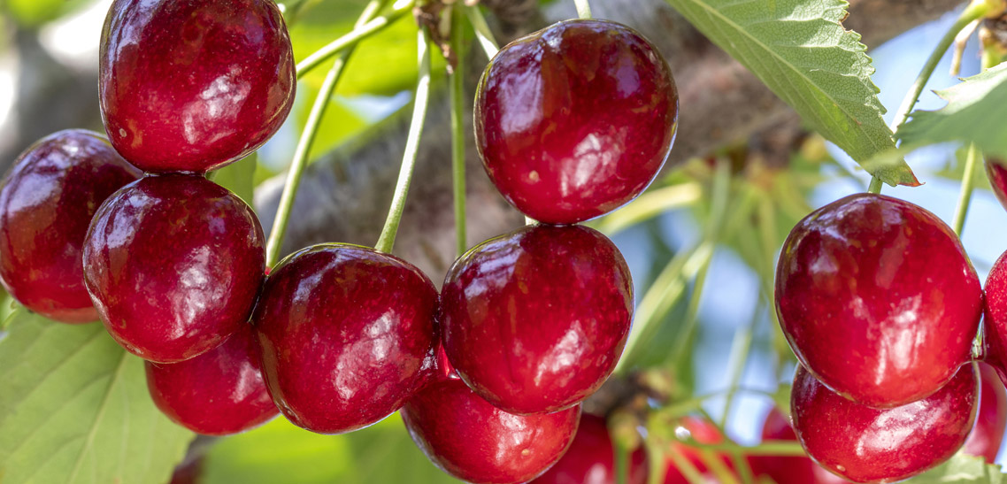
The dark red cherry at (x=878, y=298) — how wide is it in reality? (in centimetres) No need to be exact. Looks like 2 cm.
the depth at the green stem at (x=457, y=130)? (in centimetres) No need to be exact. The depth is 18 cm.
